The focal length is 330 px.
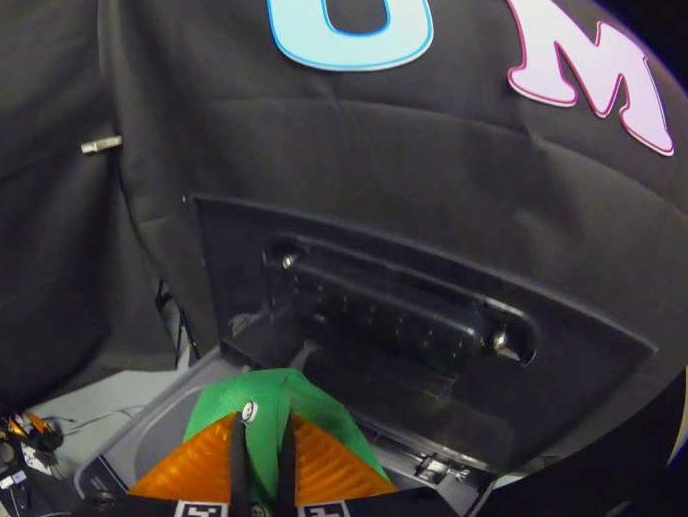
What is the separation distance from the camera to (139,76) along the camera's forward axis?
55.0 cm

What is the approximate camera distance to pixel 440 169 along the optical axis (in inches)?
20.21

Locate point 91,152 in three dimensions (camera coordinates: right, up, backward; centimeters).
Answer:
(-60.4, 32.9, -59.8)

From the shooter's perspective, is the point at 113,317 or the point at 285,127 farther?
the point at 113,317

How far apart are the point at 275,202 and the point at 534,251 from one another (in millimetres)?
521

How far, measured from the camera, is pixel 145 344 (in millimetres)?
830

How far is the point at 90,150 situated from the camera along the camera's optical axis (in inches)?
23.26

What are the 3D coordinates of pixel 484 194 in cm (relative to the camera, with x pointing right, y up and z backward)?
(24.1, 12.3, -50.7)

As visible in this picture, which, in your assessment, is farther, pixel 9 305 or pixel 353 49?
pixel 9 305

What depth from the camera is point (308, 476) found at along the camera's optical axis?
3.20 inches

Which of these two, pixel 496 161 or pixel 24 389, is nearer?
pixel 496 161

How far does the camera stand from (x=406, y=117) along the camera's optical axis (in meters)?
0.485

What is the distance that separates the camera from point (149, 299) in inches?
32.14

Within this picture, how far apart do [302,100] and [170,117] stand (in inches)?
13.33

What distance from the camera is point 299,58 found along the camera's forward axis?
1.552ft

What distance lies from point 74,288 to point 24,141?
1.593ft

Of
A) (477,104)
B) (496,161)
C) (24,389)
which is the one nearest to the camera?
(477,104)

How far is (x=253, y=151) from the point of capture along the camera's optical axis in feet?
2.005

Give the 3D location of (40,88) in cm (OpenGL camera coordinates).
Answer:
(-65.6, 50.1, -40.4)

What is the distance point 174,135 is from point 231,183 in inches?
8.06

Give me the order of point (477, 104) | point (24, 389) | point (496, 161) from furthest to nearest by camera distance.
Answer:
point (24, 389) → point (496, 161) → point (477, 104)

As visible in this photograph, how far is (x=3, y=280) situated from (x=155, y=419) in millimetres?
656

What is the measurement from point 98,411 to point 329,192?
0.907 m
